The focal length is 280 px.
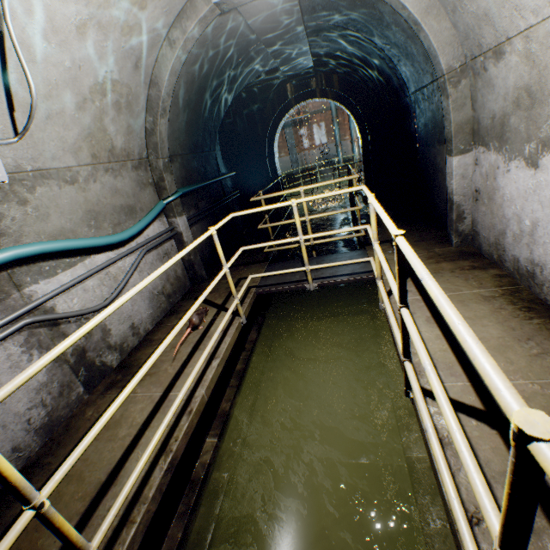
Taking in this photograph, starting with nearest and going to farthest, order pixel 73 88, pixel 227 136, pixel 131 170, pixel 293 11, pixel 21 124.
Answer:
pixel 21 124, pixel 73 88, pixel 131 170, pixel 293 11, pixel 227 136

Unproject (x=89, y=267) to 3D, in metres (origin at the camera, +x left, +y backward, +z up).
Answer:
(2.13, -3.17, 0.08)

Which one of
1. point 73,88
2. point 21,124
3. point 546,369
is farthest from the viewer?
point 73,88

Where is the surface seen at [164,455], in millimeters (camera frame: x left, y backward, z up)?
(844, -2102, -1376)

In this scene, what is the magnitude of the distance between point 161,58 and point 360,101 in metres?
7.67

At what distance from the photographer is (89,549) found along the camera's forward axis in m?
1.38

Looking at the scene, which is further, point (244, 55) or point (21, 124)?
point (244, 55)

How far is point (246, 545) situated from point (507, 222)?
4.01 meters

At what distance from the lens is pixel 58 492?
203 cm

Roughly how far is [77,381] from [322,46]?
7974 millimetres

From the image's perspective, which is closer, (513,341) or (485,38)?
(513,341)

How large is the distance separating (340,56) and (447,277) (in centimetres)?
651

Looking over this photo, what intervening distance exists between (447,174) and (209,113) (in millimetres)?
4820

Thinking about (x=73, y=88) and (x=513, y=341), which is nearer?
(x=513, y=341)

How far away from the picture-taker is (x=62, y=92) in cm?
271

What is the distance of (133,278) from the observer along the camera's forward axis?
12.5ft

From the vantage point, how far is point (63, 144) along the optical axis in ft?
9.43

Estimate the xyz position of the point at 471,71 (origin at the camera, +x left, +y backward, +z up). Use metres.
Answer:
(-2.19, -3.07, 2.27)

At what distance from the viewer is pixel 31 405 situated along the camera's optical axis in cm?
245

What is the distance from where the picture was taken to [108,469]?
2.10 metres

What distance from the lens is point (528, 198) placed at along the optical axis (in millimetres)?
2582

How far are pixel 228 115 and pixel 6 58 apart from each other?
7114 millimetres

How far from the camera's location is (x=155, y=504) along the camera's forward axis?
187 centimetres
